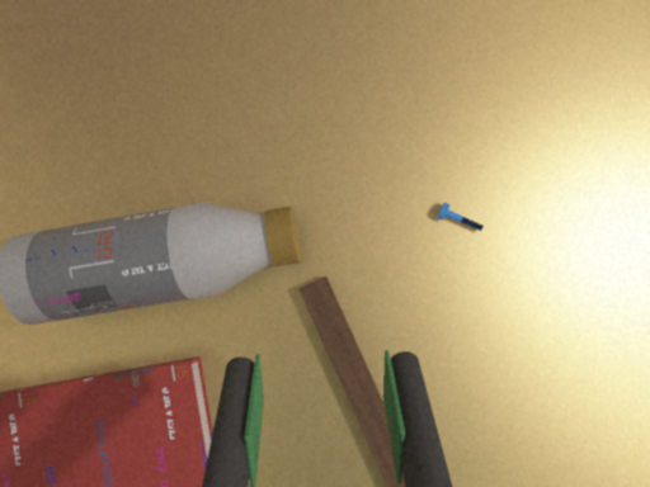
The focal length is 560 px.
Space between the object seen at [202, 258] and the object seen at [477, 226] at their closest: 7.5 cm
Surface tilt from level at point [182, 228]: 24 deg
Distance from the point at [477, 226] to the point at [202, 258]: 14.5 cm
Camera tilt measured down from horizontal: 84 deg
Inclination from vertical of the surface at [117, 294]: 46 deg
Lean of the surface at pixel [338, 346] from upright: 90 deg
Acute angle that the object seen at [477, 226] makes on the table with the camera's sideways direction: 25 deg
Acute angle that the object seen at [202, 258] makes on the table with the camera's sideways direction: 9 deg
